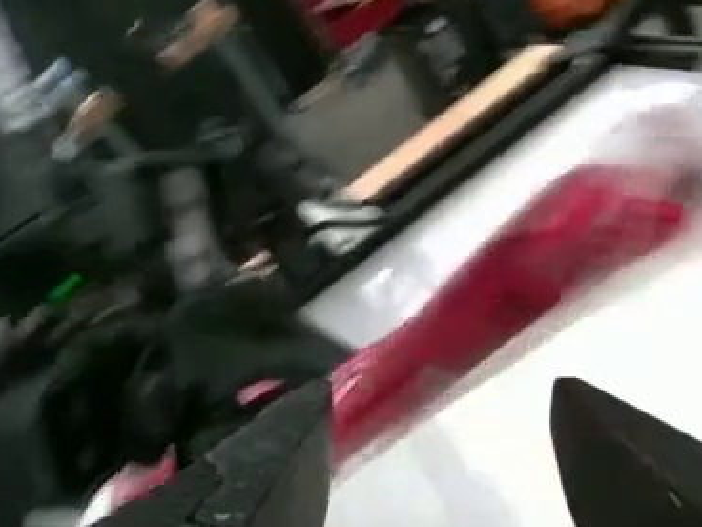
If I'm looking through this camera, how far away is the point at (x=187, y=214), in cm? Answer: about 25.0cm
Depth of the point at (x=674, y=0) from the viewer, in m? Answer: about 0.587m
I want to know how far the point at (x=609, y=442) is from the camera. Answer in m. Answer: about 0.081m
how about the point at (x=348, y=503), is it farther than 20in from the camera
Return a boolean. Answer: false
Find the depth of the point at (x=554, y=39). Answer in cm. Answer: about 296.1cm
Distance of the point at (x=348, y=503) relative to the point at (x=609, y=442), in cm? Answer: about 30.5cm
